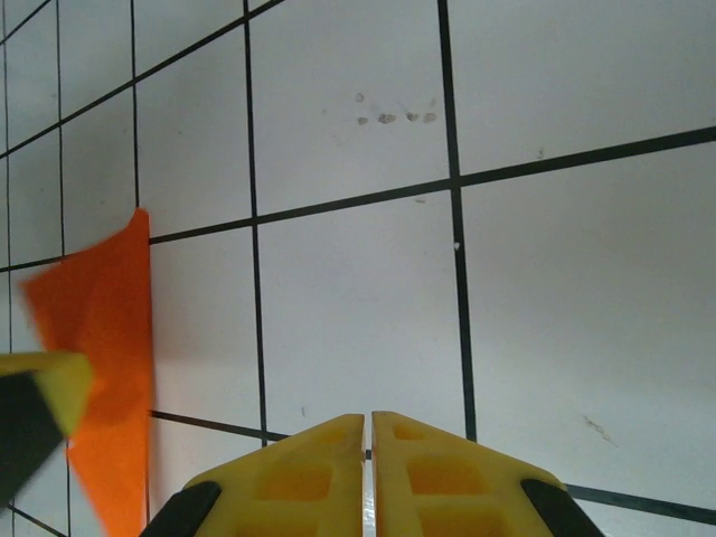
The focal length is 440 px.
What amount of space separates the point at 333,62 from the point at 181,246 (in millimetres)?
127

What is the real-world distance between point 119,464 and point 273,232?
183 mm

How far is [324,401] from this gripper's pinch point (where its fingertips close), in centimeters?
9.6

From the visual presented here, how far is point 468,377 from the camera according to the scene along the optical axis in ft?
0.498

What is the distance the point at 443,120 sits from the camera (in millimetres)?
158

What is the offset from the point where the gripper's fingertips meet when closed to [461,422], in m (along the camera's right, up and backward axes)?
(0.034, -0.017, -0.060)

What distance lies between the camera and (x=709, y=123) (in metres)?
0.116

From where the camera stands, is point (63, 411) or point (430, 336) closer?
point (430, 336)

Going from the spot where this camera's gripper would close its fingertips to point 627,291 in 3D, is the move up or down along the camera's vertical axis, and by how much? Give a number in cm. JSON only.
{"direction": "up", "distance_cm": 2.9}

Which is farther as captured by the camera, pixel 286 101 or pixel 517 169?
pixel 286 101

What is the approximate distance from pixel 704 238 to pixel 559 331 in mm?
45

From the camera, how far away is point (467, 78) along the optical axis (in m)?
0.153

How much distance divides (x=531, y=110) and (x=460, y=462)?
116 millimetres

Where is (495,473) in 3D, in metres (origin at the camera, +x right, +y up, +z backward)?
(0.020, -0.030, -0.065)

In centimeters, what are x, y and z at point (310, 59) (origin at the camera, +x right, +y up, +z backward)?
(-2.1, 9.3, -19.2)

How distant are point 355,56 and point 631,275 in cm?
13.0

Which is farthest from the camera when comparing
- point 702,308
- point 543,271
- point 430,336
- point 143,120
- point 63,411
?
point 143,120

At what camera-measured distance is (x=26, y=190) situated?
1.169 ft

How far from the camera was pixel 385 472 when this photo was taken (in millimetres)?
65

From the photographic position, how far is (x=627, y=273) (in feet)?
0.414

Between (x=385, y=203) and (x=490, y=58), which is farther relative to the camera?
(x=385, y=203)

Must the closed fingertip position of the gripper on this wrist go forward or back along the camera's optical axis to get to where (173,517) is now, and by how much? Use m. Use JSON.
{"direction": "back", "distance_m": 0.036}

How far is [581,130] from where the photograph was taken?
0.437 ft

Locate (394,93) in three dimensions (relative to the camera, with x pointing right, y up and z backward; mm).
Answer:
(14, 69, -169)

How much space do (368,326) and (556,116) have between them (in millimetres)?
98

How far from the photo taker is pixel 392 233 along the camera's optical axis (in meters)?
0.169

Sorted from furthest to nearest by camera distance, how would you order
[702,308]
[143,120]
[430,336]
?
1. [143,120]
2. [430,336]
3. [702,308]
